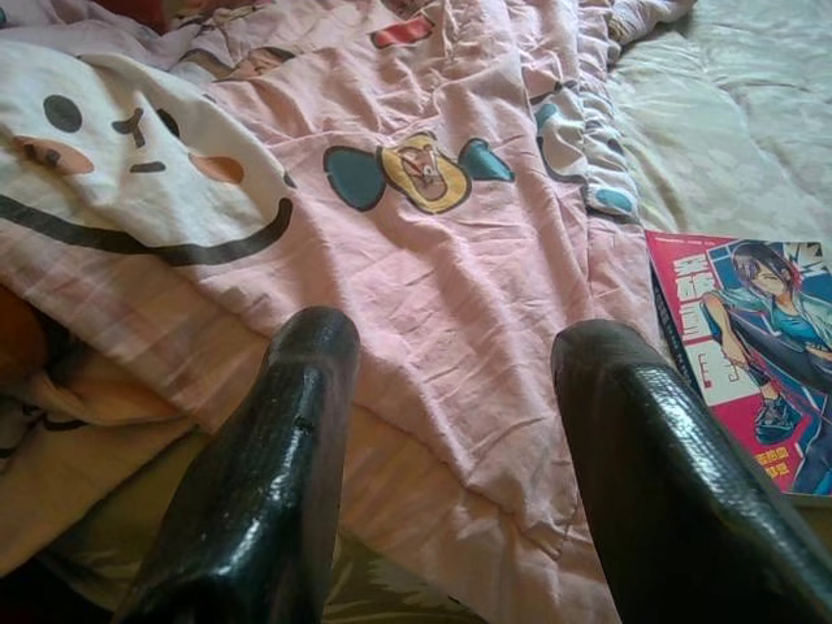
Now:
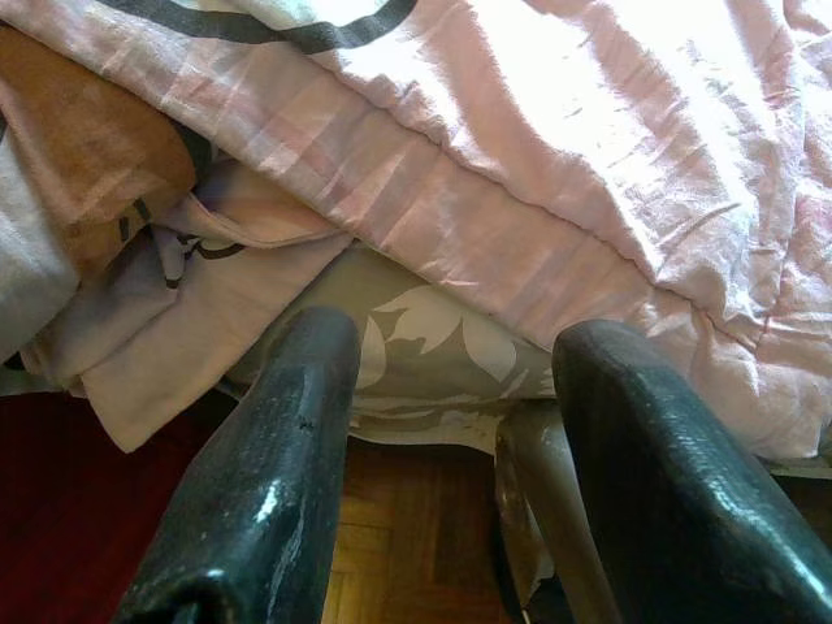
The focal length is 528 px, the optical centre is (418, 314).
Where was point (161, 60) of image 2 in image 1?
[35, 260]
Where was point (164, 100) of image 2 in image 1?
[28, 292]
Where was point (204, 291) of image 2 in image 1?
[36, 463]
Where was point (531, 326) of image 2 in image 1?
[352, 520]
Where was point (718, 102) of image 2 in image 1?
[530, 331]
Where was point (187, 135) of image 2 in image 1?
[45, 321]
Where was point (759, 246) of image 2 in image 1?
[559, 458]
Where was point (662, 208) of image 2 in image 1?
[477, 417]
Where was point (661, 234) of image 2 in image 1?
[474, 441]
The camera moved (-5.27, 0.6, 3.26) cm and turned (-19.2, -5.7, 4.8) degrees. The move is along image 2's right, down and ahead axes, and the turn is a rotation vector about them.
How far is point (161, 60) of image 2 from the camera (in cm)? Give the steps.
In image 1: (35, 260)
Lens distortion: small
With the camera's turn undone = (35, 260) rotated by (19.2, 5.7, -4.8) degrees = (73, 110)
Disparity in x = 73 - 161 = -88 px
Pixels from centre = 73 - 418 = -345 px
Depth = (focal length * move right - pixels from centre * move ahead) / disparity = (528 * (-5.27) - (-345) * 3.26) / (-88) = (-2782.56 - (-1124.7)) / (-88) = -1657.86 / (-88) = 18.8 cm
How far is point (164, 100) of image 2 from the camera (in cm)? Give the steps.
In image 1: (28, 292)
Lens distortion: small
With the camera's turn undone = (28, 292) rotated by (19.2, 5.7, -4.8) degrees = (76, 145)
Disparity in x = 76 - 164 = -88 px
Pixels from centre = 76 - 418 = -342 px
Depth = (focal length * move right - pixels from centre * move ahead) / disparity = (528 * (-5.27) - (-342) * 3.26) / (-88) = (-2782.56 - (-1114.92)) / (-88) = -1667.64 / (-88) = 19.0 cm
